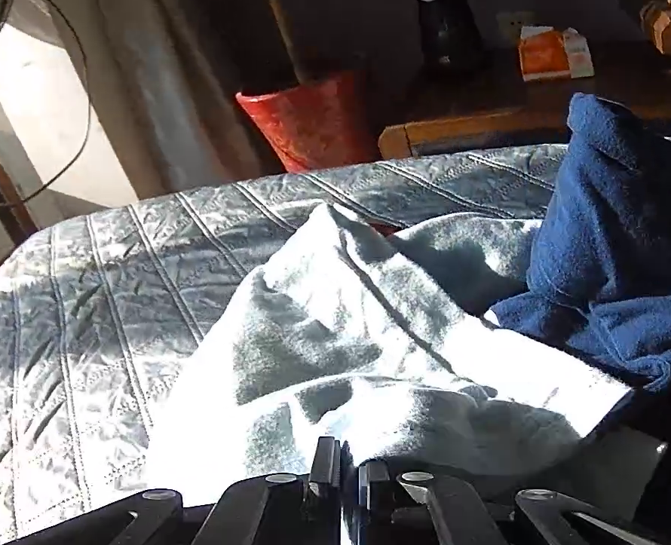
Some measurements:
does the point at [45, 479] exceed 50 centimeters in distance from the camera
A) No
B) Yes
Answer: A
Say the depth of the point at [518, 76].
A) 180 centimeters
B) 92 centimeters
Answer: B
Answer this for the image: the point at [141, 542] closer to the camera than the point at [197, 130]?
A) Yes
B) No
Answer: A
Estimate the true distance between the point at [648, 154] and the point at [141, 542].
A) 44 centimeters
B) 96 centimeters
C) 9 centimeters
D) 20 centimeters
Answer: D
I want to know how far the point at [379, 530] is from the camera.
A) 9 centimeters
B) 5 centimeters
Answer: A
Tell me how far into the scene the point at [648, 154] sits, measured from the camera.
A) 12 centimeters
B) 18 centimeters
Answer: B
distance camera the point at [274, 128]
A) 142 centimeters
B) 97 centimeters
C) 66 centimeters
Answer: B
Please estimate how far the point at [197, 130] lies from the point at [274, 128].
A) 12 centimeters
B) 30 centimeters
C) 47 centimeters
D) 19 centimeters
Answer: D
